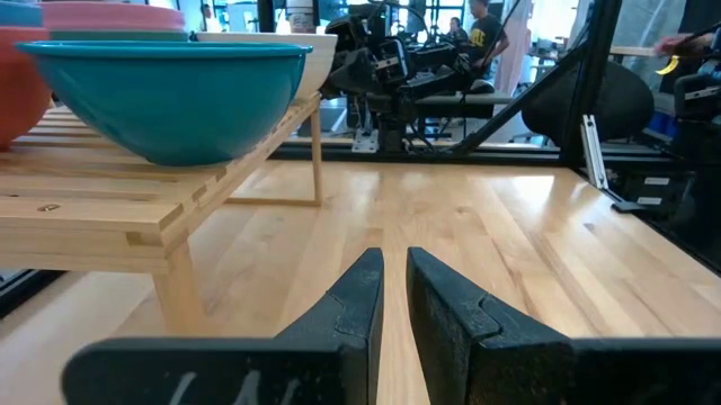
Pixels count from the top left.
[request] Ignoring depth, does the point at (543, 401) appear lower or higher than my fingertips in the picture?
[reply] lower
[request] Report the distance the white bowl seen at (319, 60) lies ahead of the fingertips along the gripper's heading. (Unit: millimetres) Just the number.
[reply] 306
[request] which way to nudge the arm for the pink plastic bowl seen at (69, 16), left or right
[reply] left
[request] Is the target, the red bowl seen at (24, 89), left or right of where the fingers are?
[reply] left
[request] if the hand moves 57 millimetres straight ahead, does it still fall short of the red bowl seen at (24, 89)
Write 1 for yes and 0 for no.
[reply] 1
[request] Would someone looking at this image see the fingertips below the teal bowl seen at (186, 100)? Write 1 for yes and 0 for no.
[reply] 1
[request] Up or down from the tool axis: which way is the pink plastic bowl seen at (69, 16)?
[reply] up
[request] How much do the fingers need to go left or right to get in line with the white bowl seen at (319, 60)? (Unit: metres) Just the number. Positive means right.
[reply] -0.06
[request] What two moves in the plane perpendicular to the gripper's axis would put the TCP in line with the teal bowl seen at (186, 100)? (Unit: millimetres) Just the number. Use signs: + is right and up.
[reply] -93, 44
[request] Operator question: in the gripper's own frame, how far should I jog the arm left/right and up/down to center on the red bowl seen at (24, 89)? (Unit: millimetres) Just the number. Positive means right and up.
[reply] -211, 48
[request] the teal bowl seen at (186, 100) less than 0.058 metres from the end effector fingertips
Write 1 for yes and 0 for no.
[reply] 0
